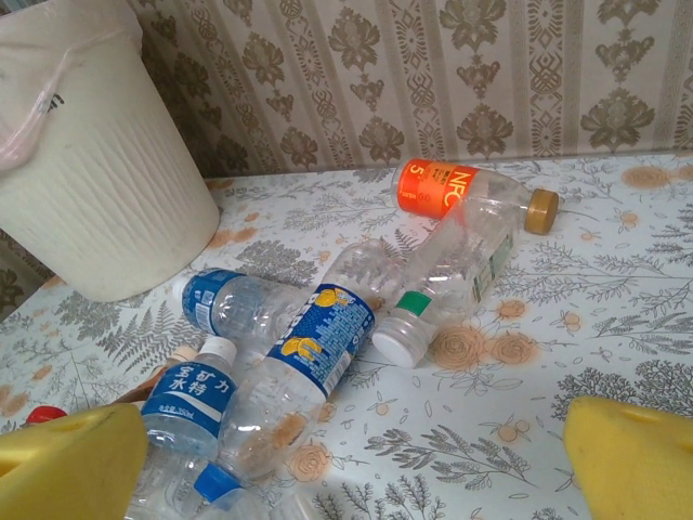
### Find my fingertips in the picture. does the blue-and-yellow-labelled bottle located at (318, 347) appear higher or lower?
higher

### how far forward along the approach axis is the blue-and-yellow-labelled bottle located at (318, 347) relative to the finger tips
7.2 inches

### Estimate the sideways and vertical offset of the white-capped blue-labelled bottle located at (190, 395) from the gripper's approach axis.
left 4.6 inches, then down 5.9 inches

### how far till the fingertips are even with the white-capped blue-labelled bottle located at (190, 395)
6.6 inches

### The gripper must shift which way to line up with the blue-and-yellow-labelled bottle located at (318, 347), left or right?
left

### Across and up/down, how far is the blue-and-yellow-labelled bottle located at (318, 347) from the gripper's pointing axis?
left 0.9 inches, then down 4.6 inches

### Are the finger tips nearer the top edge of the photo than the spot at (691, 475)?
yes

